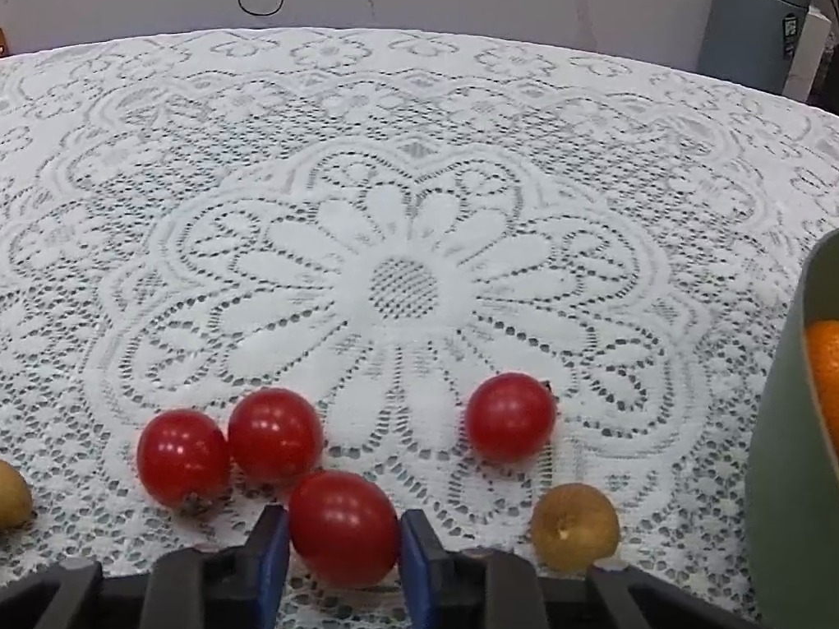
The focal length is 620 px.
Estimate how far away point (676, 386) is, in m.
0.217
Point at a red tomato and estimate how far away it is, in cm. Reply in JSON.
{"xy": [345, 526], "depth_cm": 13.8}
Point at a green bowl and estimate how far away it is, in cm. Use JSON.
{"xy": [791, 450], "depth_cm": 12.3}
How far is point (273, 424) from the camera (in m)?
0.184
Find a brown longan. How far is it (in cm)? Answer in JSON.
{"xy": [573, 526], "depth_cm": 16.3}
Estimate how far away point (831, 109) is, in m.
1.316
